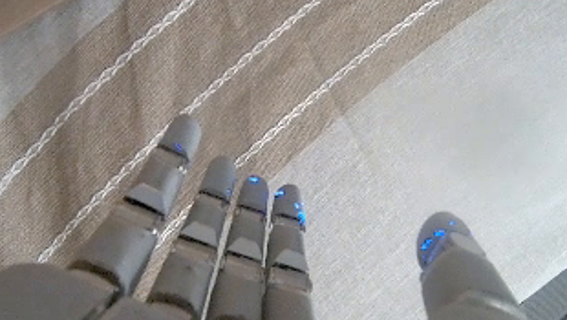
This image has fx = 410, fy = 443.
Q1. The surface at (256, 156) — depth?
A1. Maybe 66.3 centimeters.

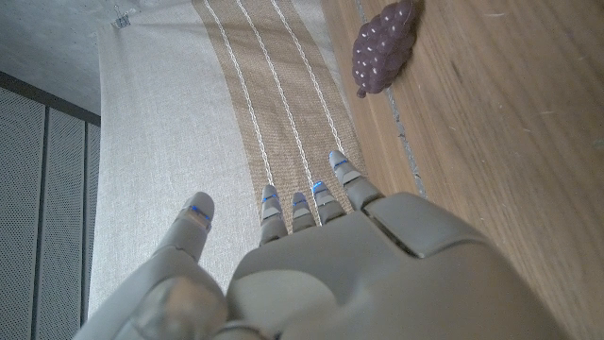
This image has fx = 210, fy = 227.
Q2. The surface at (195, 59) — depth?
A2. Maybe 74.2 centimeters.

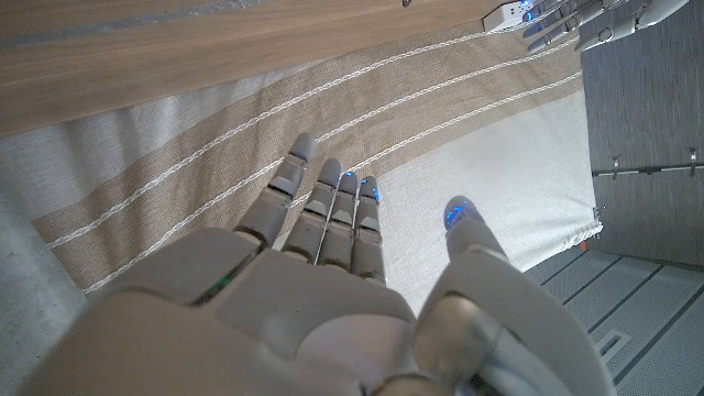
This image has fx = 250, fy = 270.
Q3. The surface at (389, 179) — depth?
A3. Maybe 72.0 centimeters.

